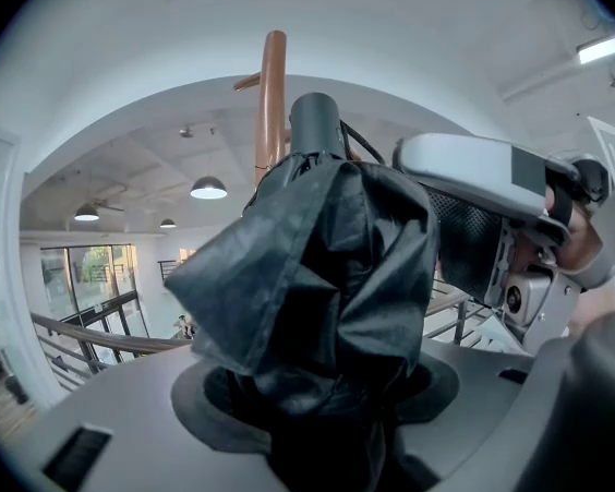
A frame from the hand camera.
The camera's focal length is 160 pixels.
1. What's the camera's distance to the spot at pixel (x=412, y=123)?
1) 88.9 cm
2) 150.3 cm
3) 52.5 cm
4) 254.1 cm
1
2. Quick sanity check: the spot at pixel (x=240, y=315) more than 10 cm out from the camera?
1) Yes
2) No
2
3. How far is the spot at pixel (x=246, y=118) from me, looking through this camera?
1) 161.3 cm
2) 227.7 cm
2
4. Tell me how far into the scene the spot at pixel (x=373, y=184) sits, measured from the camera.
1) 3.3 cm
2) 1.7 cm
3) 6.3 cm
3
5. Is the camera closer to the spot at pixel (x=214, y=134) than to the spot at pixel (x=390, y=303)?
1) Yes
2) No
2
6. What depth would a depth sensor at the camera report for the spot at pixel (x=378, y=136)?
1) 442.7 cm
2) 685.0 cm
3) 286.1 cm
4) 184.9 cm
3
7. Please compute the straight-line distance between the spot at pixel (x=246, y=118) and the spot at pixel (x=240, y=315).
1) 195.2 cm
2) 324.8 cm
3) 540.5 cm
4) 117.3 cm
2
